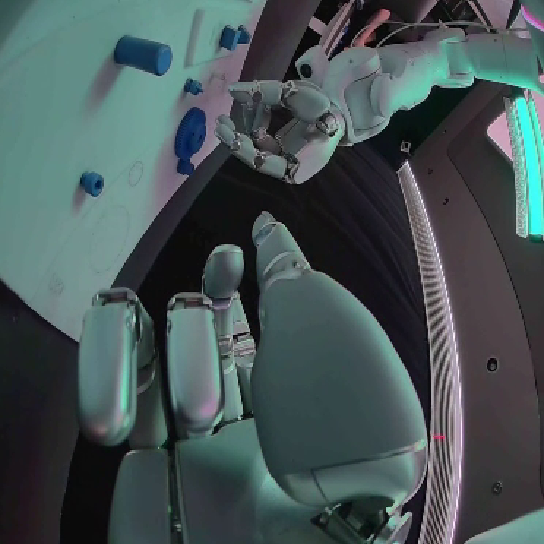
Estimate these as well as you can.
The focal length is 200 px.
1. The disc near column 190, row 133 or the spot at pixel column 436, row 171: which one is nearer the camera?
disc near column 190, row 133
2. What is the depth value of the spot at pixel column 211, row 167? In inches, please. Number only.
16.2
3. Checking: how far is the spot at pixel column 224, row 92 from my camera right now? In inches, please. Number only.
10.5
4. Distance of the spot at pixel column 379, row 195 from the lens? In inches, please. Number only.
66.6
